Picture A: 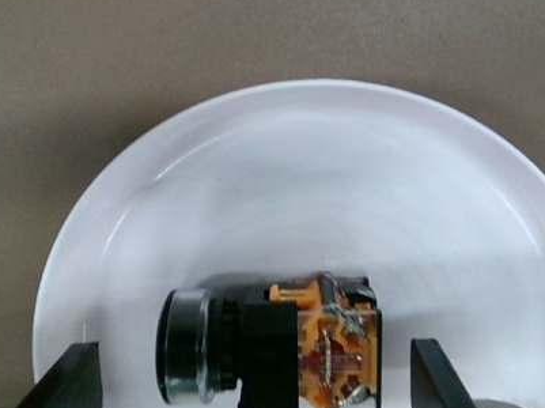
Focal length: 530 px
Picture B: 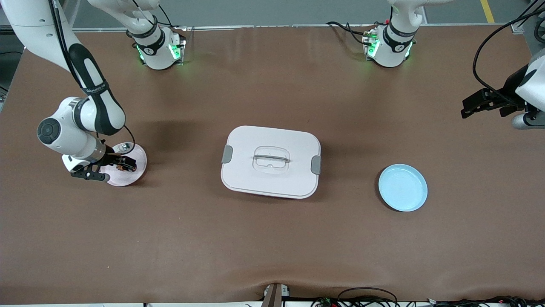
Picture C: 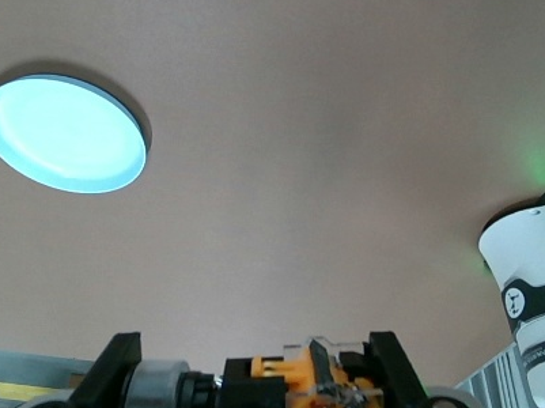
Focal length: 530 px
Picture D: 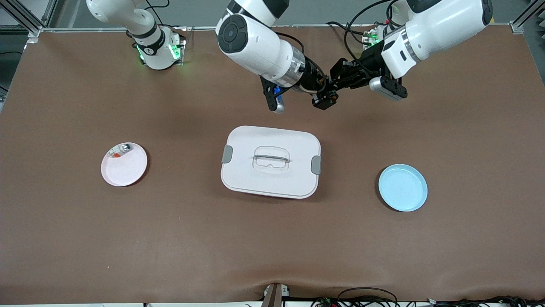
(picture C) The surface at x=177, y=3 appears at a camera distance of 480 mm.
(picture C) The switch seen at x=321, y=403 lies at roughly 136 mm from the camera.
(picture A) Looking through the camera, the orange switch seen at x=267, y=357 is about 163 mm away.
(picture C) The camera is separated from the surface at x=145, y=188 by 693 mm.
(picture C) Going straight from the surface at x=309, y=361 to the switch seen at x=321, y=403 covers 15 mm.
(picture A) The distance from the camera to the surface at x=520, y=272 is 174 mm.
